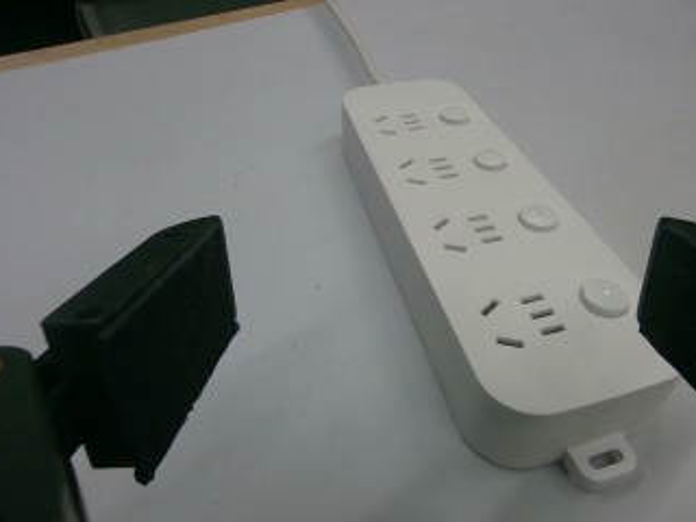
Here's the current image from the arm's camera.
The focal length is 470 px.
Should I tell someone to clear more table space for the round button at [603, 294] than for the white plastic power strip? no
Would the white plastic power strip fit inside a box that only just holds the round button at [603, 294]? no
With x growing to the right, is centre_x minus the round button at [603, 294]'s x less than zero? yes
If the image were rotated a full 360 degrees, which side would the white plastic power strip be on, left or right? right
